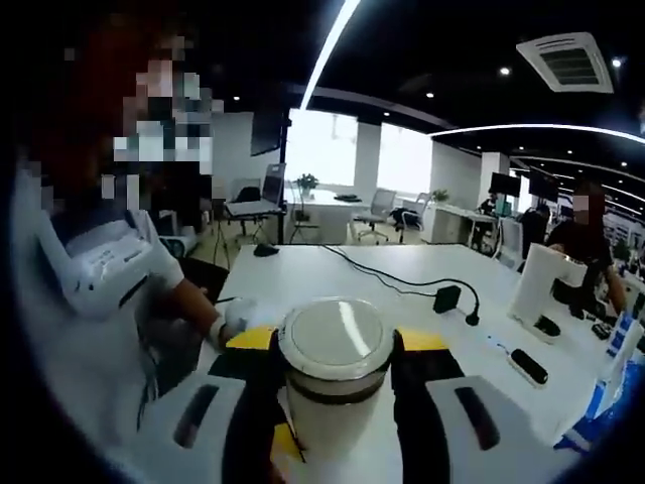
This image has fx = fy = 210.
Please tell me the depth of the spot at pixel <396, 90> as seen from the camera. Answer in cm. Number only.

332.5

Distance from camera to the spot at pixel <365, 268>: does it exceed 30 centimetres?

yep

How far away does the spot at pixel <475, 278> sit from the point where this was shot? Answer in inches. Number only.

26.8

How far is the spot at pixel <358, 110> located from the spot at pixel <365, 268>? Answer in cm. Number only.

508.9

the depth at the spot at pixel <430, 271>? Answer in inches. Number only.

28.9

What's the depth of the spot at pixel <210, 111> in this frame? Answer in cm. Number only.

255.4

